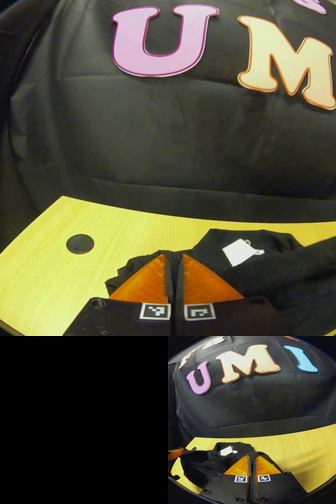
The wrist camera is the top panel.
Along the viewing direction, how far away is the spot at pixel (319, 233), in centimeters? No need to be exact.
~29 cm.
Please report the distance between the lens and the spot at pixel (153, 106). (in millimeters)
~425 mm.
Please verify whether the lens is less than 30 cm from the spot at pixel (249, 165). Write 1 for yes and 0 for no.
0
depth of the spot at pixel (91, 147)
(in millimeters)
~495 mm.
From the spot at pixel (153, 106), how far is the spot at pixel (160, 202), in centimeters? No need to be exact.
~31 cm.
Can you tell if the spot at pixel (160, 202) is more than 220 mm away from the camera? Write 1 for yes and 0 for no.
1
